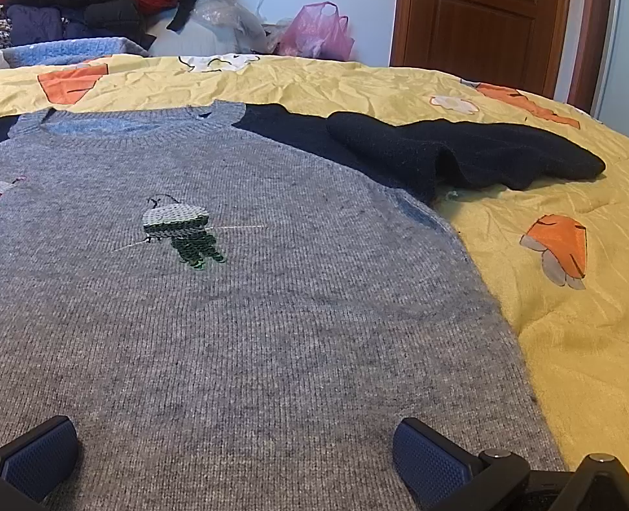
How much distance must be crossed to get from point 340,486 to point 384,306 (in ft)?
0.29

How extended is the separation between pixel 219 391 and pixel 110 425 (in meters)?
0.04

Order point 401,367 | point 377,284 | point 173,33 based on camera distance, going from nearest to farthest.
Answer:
point 401,367
point 377,284
point 173,33

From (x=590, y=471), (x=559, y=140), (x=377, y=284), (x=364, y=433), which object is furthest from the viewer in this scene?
(x=559, y=140)

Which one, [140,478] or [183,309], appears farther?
[183,309]

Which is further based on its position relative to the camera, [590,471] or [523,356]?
[523,356]

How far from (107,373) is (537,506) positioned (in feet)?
0.45

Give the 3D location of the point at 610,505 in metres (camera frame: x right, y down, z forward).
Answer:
(0.058, 0.043, 0.069)

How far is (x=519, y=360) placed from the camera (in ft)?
0.56

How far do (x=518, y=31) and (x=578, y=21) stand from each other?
0.36 metres

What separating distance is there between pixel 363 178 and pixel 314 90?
0.23 metres

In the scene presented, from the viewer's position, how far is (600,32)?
1074 millimetres

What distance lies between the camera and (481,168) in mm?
332

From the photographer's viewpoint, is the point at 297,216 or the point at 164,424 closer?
the point at 164,424

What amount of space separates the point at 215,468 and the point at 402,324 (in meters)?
0.10

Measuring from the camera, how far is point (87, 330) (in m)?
0.17

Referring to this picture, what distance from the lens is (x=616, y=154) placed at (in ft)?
1.60

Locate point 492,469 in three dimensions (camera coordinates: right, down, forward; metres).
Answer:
(0.036, 0.040, 0.082)

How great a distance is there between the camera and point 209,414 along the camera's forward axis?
0.14 metres

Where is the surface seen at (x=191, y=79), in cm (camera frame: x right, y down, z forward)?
(-13.0, -19.9, 50.3)

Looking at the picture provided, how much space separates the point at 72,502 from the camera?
10.8cm

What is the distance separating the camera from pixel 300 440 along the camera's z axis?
0.14 metres

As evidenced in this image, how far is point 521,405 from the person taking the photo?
156 millimetres
